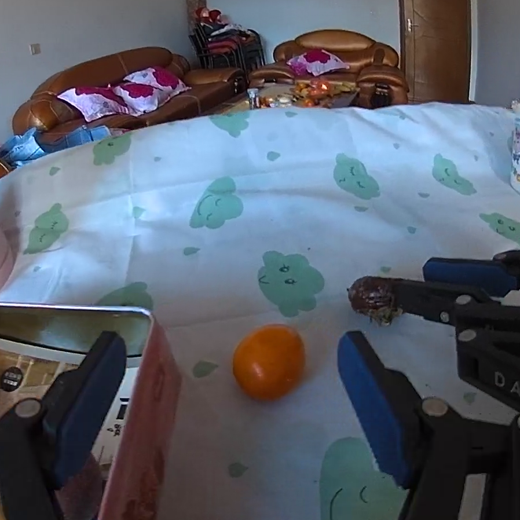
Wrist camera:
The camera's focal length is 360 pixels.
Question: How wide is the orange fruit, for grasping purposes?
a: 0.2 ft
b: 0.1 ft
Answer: b: 0.1 ft

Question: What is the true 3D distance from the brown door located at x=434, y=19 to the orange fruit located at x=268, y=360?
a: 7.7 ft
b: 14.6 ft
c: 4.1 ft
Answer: b: 14.6 ft

